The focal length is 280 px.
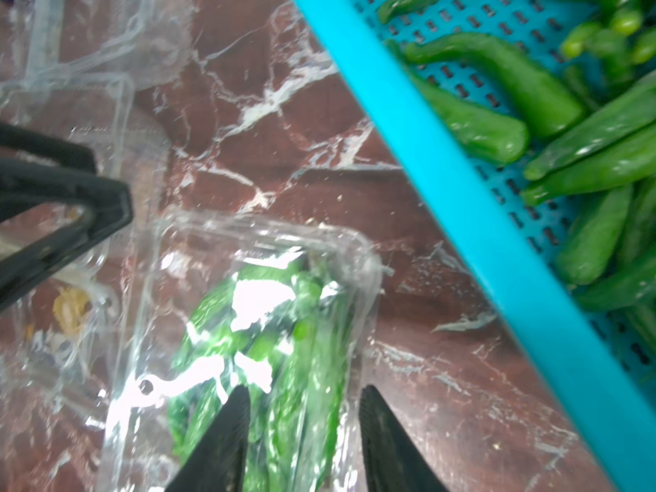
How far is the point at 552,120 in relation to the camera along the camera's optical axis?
14.1cm

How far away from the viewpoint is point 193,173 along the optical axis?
223 millimetres

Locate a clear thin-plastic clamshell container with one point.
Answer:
(359,255)

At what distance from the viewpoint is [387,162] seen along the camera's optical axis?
18.5 centimetres

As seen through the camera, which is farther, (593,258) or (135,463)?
(135,463)

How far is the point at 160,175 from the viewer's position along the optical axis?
0.23 m

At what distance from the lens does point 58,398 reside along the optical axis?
238 millimetres

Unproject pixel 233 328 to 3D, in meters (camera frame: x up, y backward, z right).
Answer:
(-0.047, -0.167, -0.060)

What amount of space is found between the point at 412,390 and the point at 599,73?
17.8 cm

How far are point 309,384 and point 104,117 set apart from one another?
1.009 ft

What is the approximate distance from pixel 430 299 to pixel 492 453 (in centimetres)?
7.9

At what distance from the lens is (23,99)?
297 millimetres

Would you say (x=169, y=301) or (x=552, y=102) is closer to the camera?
(x=552, y=102)

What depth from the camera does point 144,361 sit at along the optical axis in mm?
218

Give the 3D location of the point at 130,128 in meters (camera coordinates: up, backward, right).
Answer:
(0.106, -0.247, -0.190)

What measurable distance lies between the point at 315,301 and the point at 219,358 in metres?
0.07

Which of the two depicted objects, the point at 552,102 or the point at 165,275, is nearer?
the point at 552,102

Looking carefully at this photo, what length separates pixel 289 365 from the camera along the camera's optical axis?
0.496ft
